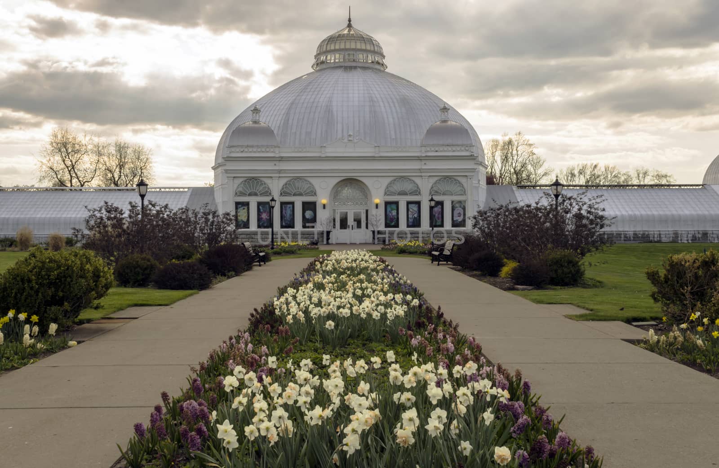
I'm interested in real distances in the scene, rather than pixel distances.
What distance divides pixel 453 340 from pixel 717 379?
287 cm

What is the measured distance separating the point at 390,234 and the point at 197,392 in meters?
45.8

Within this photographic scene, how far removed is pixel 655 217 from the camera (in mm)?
54875

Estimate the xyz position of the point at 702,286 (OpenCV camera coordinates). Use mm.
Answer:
(5682, 871, 10352)

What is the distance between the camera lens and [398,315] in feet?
29.7

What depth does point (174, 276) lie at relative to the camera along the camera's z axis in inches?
658

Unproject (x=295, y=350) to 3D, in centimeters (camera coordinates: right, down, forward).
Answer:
(-81, 146, 784)

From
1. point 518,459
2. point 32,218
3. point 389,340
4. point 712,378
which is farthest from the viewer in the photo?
point 32,218

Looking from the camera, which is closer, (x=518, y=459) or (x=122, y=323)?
(x=518, y=459)

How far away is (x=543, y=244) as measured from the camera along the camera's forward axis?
20859 millimetres

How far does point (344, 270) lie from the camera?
1727 centimetres

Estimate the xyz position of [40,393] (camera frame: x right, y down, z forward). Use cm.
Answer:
(-324, 162, 635)

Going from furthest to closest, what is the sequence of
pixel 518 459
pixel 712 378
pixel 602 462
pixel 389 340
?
1. pixel 389 340
2. pixel 712 378
3. pixel 602 462
4. pixel 518 459

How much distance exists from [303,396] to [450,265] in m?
22.7

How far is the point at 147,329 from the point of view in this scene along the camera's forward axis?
10.2 m

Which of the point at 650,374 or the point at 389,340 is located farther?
the point at 389,340

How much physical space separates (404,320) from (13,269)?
613 cm

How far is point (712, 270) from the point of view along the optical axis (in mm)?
10273

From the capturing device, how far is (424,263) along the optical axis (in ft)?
92.1

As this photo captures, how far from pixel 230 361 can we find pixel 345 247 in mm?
36911

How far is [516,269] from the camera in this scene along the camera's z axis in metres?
17.8

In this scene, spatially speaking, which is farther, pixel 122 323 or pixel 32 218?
pixel 32 218

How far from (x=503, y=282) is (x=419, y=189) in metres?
33.1
